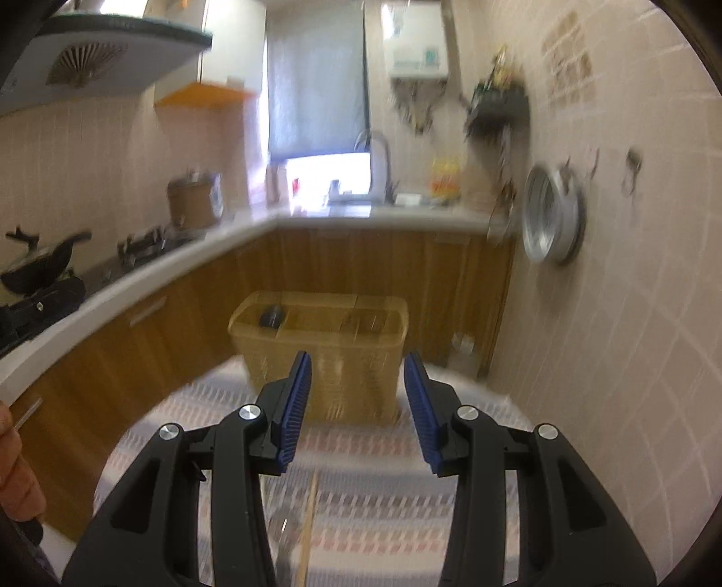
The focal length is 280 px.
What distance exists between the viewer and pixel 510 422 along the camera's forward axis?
12.06 inches

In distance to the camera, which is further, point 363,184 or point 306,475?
point 363,184

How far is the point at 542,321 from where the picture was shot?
2.238 ft

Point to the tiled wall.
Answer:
[609, 361]

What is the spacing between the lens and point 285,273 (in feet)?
4.324

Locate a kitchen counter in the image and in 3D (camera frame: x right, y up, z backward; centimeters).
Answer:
(136, 289), at (-57.0, 1.1, -53.9)

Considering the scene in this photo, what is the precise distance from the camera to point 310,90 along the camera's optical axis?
1383 mm

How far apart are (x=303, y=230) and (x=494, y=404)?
105.4cm

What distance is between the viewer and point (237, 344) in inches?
11.17

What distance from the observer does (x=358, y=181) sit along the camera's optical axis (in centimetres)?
163.0

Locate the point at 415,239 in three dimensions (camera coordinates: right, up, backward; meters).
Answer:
(0.222, 0.217, -1.087)

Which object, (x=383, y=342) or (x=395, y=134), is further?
(x=395, y=134)

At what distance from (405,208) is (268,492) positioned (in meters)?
1.195

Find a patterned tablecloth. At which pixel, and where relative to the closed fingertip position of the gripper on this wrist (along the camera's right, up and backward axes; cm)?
(361, 474), offset (0.1, -16.7, -13.6)

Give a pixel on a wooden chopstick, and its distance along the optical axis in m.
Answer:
(309, 519), 0.212 m

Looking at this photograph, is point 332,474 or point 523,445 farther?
point 332,474

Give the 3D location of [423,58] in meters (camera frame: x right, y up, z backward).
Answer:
(0.337, 1.245, -1.053)

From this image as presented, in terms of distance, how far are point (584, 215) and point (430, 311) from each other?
0.834 metres

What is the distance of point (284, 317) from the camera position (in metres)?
0.326

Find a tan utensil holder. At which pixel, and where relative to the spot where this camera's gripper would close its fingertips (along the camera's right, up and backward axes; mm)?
(325, 357), offset (-35, -26, -138)

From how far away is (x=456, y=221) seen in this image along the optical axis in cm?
101.1

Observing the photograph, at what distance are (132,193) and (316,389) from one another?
1.316 metres

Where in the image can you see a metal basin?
(553, 217)
